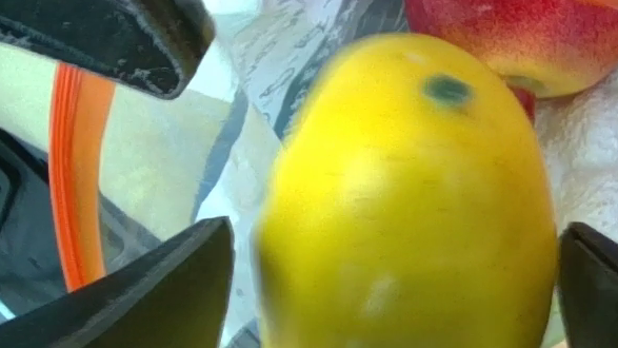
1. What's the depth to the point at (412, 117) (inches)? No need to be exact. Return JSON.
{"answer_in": 5}
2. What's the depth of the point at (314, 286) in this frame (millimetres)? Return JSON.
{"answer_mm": 121}
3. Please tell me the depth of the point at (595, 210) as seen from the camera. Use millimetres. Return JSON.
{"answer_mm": 211}
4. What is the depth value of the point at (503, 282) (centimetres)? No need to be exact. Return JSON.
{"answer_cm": 11}
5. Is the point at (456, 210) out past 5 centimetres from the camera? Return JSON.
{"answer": true}
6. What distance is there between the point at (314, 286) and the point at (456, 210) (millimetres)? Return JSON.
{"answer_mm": 29}
